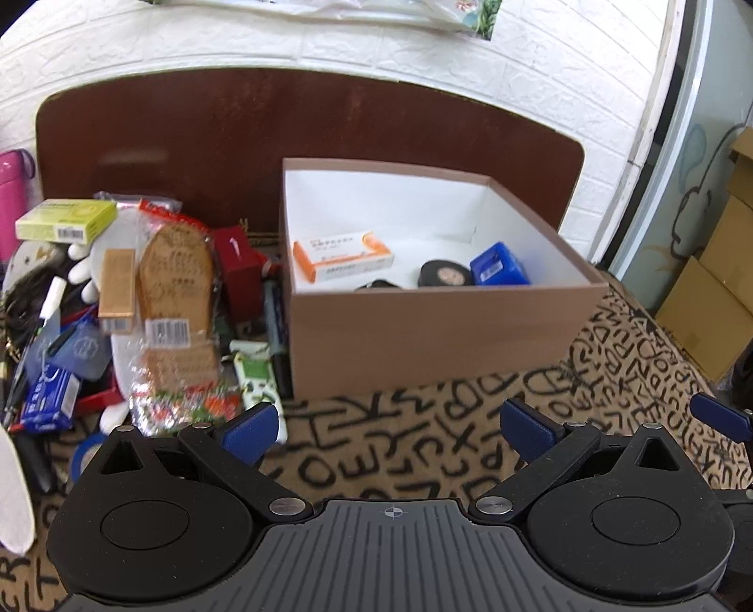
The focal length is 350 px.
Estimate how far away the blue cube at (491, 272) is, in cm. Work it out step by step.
Physical size: about 5.8 cm
Edges: (474, 280), (518, 260)
Size in the image = sqrt((518 - 474)^2 + (280 - 260)^2) = 48 px
Depth = focal length * physical size / size in the image = 350 * 5.8 / 48 = 42.3 cm
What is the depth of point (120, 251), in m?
0.239
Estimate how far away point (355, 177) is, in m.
0.423
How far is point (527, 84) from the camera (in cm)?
43.4
